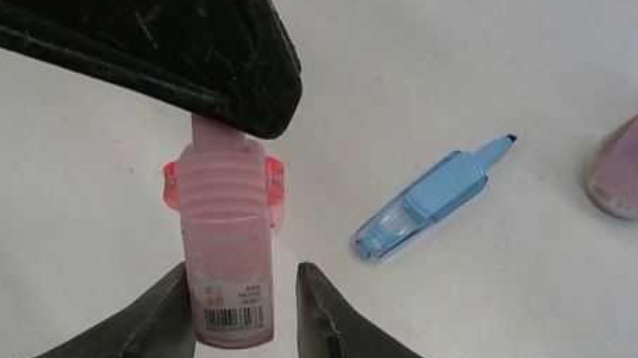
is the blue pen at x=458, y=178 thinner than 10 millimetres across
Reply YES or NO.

NO

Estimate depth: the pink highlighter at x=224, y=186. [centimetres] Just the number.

11.8

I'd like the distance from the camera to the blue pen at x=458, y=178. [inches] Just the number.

12.0

